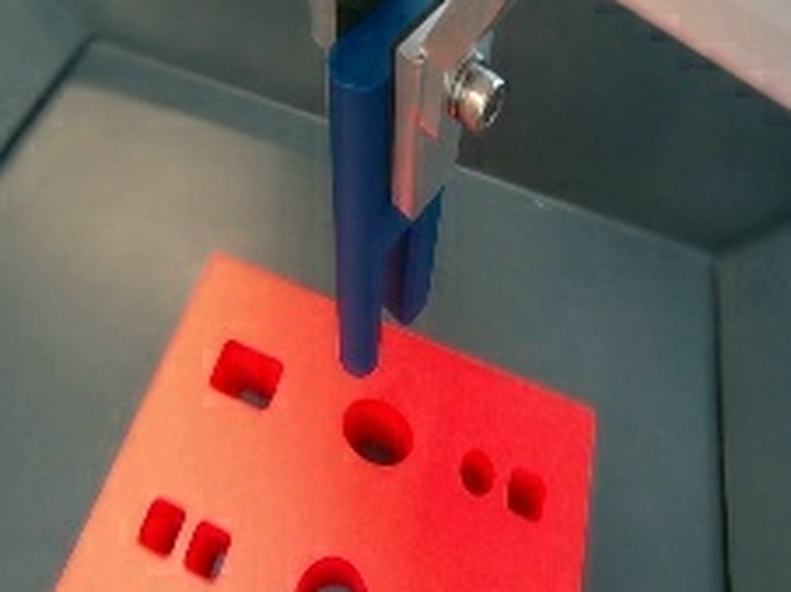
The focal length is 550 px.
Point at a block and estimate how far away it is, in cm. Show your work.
Location: (309, 520)
Edge pixels: (106, 484), (587, 520)
Apparent size = √((587 − 106)² + (520 − 484)²) = 482 px
Real size ≈ 24.0 cm
Distance = focal length × real size ÷ apparent size = 550 × 24.0 ÷ 482 = 27.4 cm
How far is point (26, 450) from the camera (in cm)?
32.7
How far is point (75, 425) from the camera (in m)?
0.334
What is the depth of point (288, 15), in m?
0.412
